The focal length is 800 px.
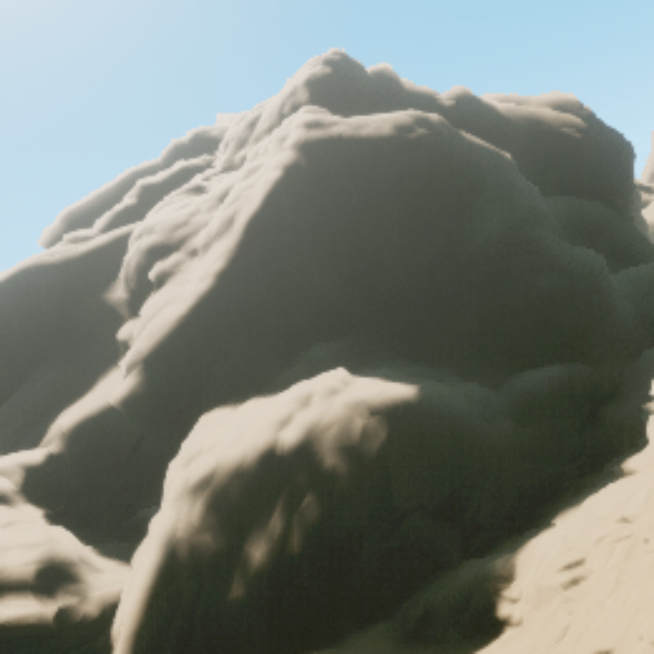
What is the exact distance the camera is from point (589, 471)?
1172 inches

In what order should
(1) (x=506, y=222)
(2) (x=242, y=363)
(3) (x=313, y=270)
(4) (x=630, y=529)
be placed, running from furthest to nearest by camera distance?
(1) (x=506, y=222)
(3) (x=313, y=270)
(2) (x=242, y=363)
(4) (x=630, y=529)

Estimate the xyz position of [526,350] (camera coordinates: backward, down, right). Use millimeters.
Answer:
(-36243, 991, 9049)

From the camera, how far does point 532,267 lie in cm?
3964

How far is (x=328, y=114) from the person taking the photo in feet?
163

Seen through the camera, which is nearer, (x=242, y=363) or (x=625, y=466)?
(x=625, y=466)

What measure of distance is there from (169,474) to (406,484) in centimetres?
840

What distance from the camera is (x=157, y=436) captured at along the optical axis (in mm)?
34767

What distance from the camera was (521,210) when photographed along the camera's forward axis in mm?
47601

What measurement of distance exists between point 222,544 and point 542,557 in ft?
31.5

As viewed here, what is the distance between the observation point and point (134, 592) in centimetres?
2709

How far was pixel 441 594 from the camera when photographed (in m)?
23.4

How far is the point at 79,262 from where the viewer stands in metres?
51.1

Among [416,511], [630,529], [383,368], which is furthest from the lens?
[383,368]

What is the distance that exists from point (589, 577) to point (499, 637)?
259 cm

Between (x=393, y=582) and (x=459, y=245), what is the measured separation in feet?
66.7

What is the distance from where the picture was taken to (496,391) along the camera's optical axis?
33881mm

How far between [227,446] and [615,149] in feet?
157

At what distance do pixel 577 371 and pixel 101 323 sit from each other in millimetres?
26840

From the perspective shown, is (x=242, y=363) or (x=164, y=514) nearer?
(x=164, y=514)

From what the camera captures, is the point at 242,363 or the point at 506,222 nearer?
the point at 242,363

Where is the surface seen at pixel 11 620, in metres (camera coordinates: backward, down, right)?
(-26.01, 7.41, -8.14)

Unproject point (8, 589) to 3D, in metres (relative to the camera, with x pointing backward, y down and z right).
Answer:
(-27.12, 6.95, -8.64)
